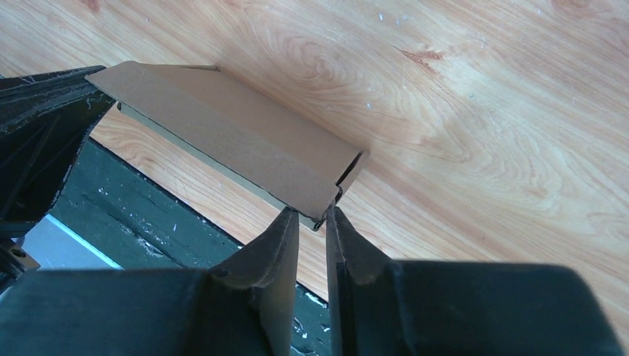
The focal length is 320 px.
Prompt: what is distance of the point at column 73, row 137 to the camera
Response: 16 cm.

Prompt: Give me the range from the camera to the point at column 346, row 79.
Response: 21 cm.

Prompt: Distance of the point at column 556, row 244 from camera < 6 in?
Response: No.

